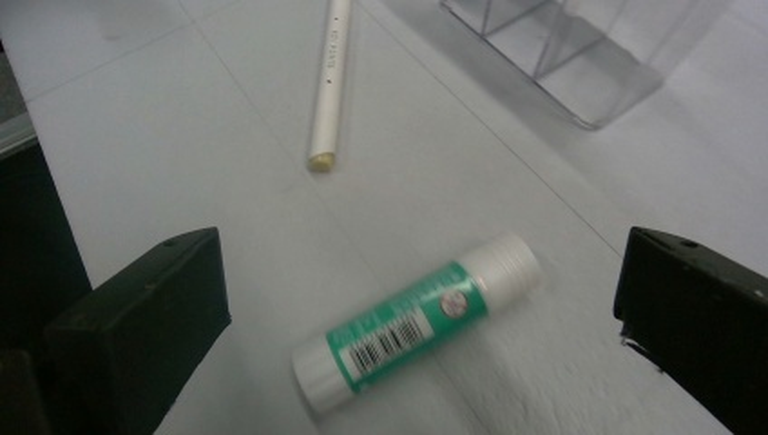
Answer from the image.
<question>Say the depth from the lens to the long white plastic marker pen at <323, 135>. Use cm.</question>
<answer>19.5 cm.</answer>
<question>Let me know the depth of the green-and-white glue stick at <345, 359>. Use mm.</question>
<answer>137 mm.</answer>
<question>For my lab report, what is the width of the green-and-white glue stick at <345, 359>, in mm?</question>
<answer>22 mm.</answer>
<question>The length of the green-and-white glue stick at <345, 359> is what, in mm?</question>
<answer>97 mm.</answer>
